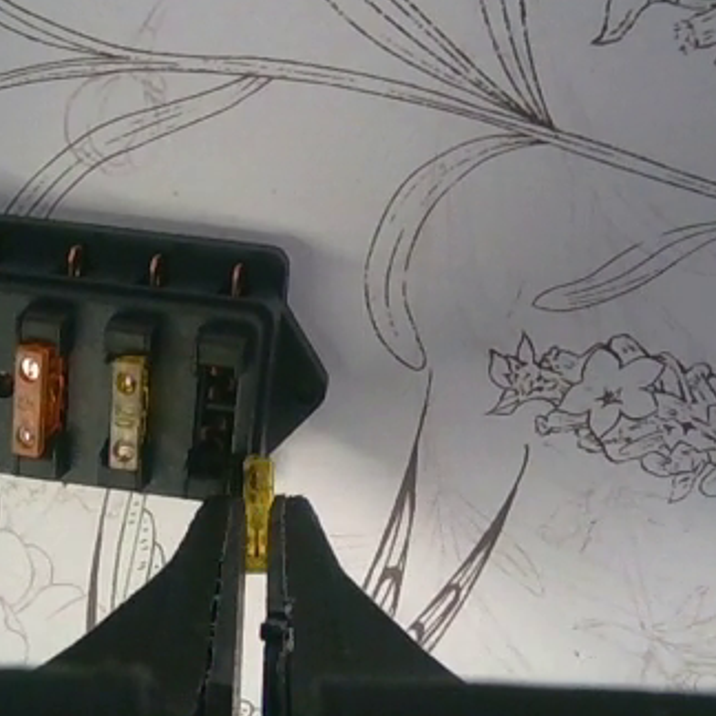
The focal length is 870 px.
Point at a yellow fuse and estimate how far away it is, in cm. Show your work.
Position in the image: (129, 370)
Endpoints: (125, 469), (130, 356)
Size in the image = √((130 − 125)² + (469 − 356)²) = 113 px
True size ≈ 2.0 cm
Depth = focal length × true size ÷ size in the image = 870 × 2.0 ÷ 113 = 15.4 cm
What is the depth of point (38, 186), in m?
0.170
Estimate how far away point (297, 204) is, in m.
0.167
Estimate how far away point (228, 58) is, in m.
0.160
